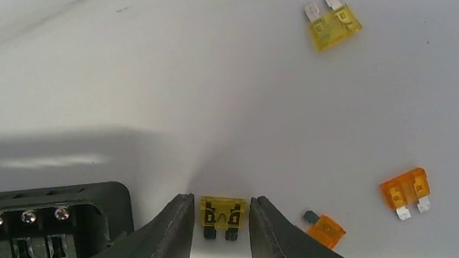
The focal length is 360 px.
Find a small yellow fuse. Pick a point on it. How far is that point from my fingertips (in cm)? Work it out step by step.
Where the fingertips would meet: at (214, 203), depth: about 14.9 cm
Small yellow fuse: at (331, 27), depth: about 14.2 cm
Ahead = object depth - fingertip depth = 14.2 - 14.9 = -0.7 cm
Right of the fingertips: about 4.7 cm
Down from the fingertips: about -7.1 cm
Total distance = sqrt(ahead^2 + right^2 + down^2) = sqrt((-0.7)^2 + 4.7^2 + (-7.1)^2) = 8.5 cm
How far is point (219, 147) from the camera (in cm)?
14.9
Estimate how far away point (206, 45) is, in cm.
14.3
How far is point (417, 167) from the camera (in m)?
0.15
